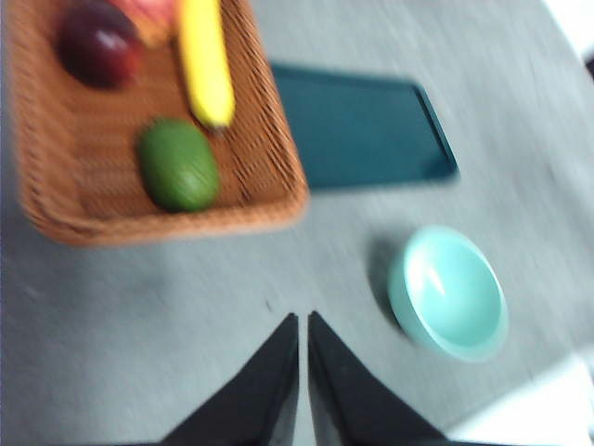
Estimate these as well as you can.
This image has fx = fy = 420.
Is the avocado @ (180, 164) small enough across to fit a 2 centimetres opening?
No
What's the as-the-crow-flies distance from the dark purple-red fruit @ (97, 45) to the wicker basket @ (269, 199) in cm? Number only.
17.4
In terms of depth, which comes first from the camera: the avocado @ (180, 164) or the dark tray @ (363, 125)?
avocado
